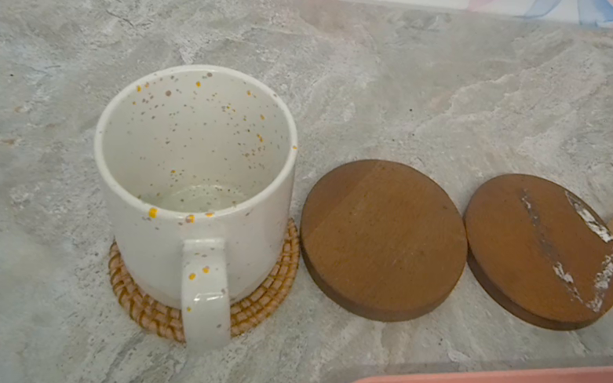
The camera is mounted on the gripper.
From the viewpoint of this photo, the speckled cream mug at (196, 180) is 33 centimetres away.
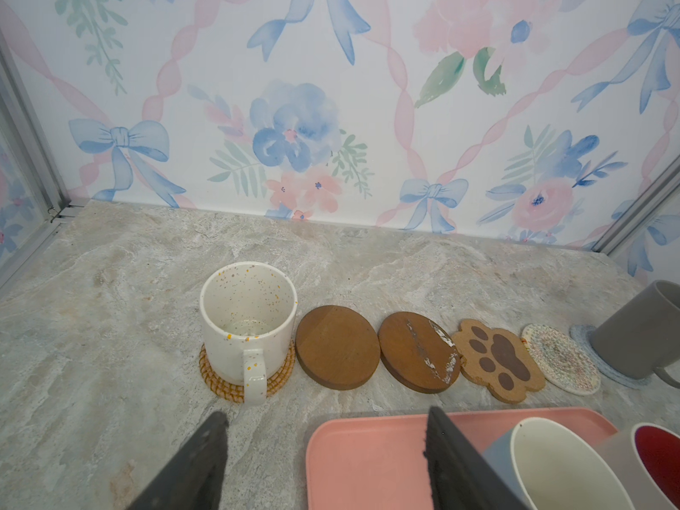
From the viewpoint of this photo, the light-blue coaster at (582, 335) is 47 centimetres away.
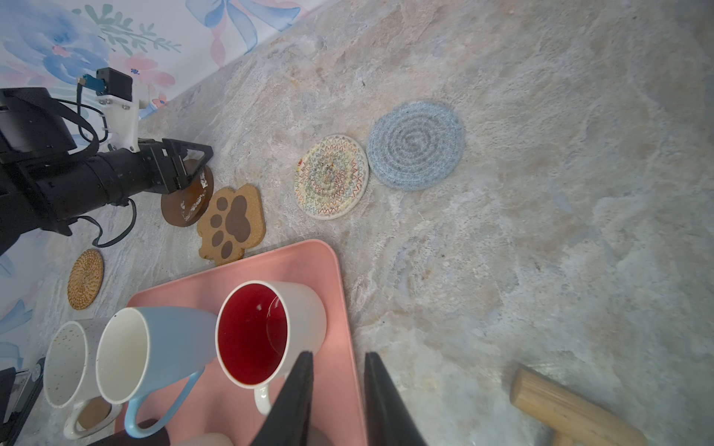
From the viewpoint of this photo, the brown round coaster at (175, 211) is 42 centimetres away.
